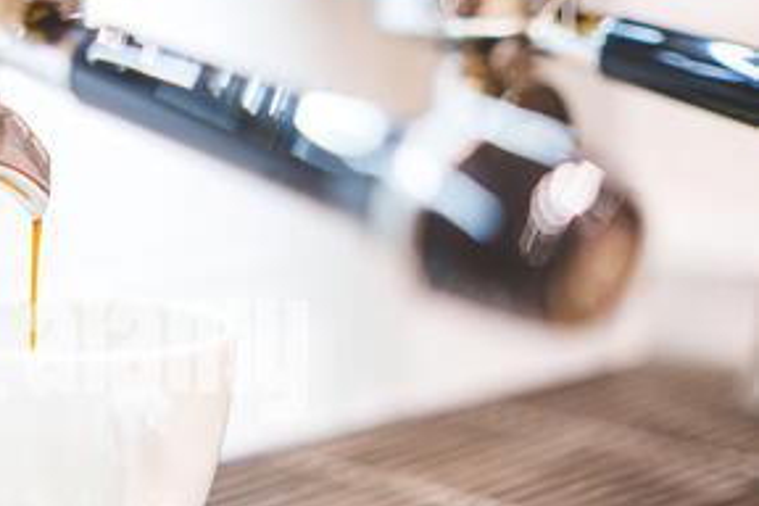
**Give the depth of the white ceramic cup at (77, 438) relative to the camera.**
About 51.9 centimetres.

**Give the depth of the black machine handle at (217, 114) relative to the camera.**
About 53.4 centimetres.

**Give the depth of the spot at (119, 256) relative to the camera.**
About 65.5 centimetres.

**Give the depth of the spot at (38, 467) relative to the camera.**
About 52.2 centimetres.

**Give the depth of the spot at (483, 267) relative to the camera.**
About 55.8 centimetres.

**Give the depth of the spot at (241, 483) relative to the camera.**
About 64.8 centimetres.

